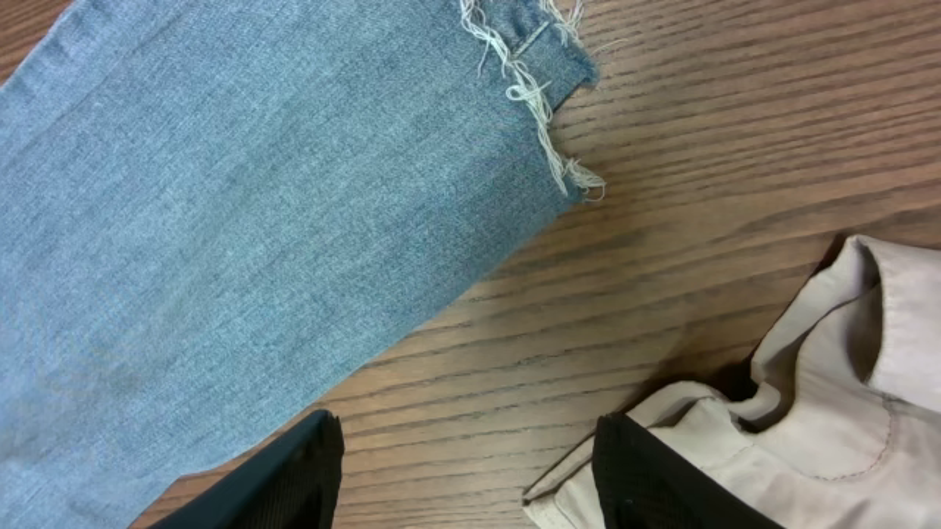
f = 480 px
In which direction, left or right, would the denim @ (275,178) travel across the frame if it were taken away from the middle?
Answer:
left
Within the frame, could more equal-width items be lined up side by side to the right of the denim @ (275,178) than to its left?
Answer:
yes
